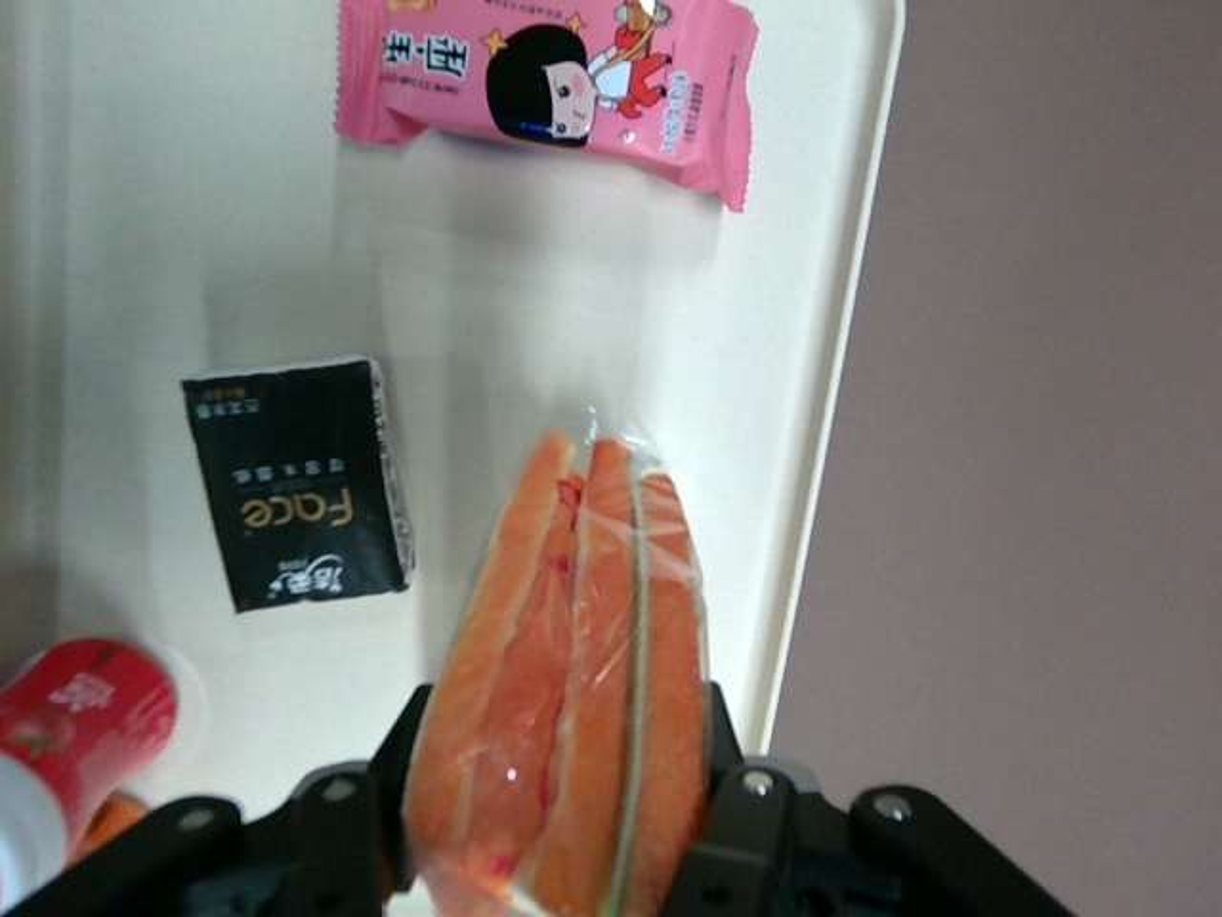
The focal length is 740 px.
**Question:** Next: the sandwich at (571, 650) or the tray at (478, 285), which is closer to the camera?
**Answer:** sandwich

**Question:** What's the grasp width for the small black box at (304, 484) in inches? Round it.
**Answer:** 2

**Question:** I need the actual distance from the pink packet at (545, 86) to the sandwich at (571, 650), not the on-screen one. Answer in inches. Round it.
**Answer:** 6

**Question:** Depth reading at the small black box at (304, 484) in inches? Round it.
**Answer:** 9

